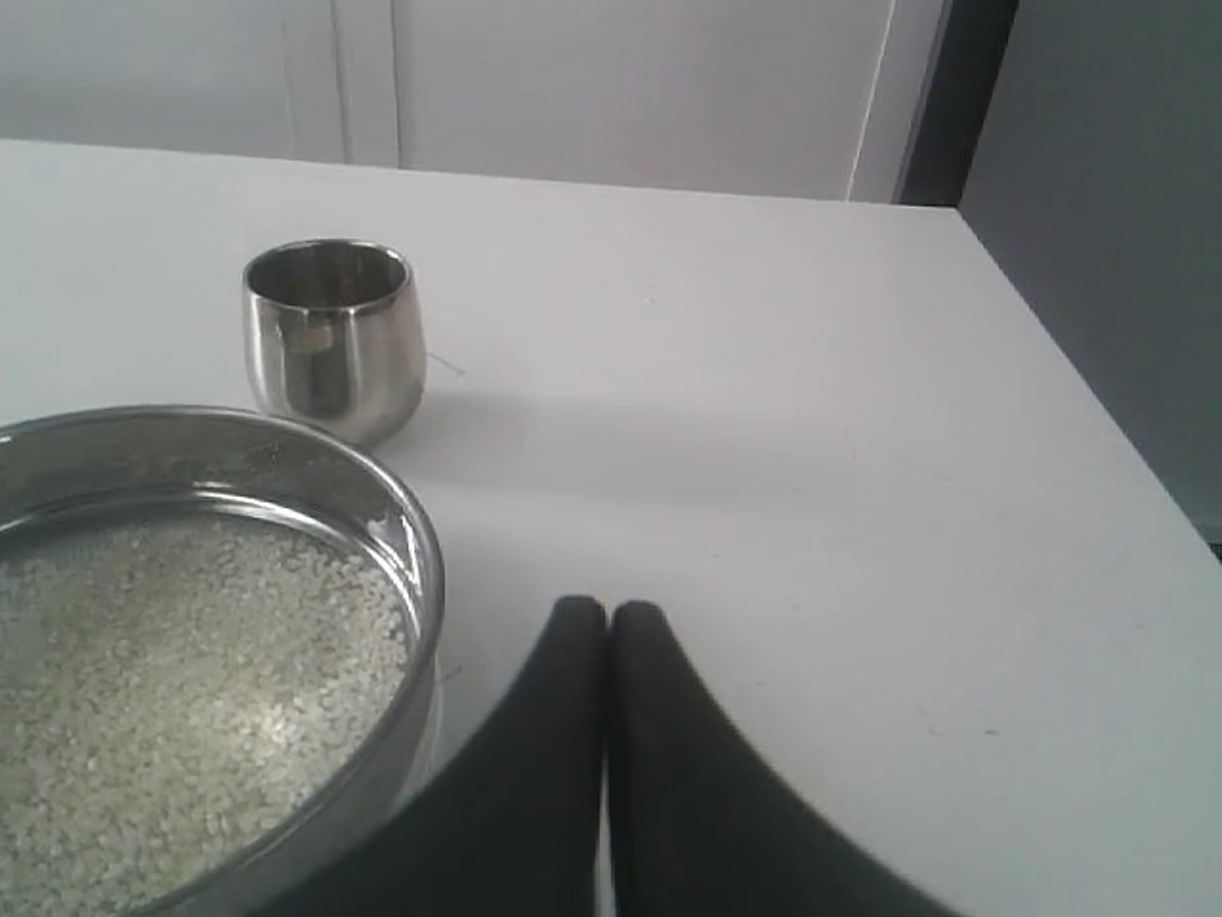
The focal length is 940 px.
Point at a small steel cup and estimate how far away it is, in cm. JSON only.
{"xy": [333, 310], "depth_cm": 37.1}
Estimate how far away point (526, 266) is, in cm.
60.5
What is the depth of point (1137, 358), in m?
1.137
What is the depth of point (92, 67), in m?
1.148
